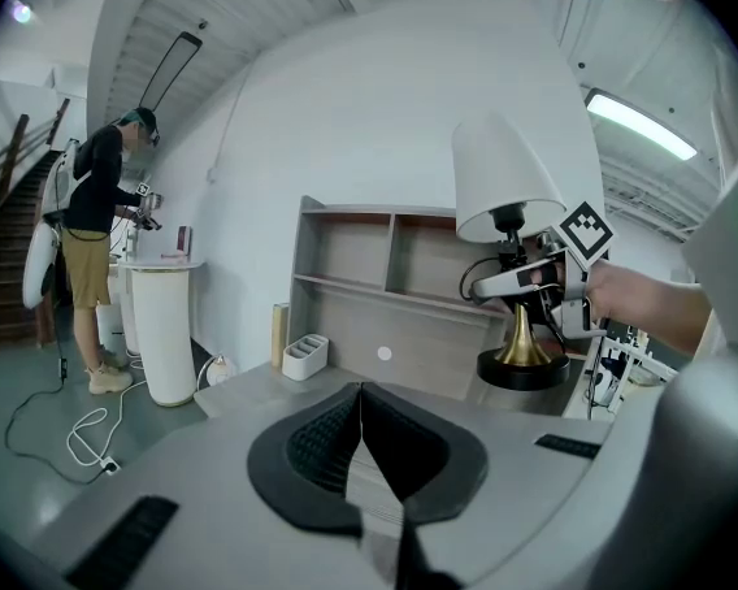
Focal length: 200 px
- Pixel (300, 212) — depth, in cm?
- 58.7 cm
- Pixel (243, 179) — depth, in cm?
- 87.3 cm
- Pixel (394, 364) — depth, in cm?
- 65.8 cm
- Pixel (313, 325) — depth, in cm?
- 75.5 cm
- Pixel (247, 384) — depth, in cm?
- 51.4 cm
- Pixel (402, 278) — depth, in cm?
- 62.9 cm
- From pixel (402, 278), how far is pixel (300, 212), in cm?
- 39.6 cm
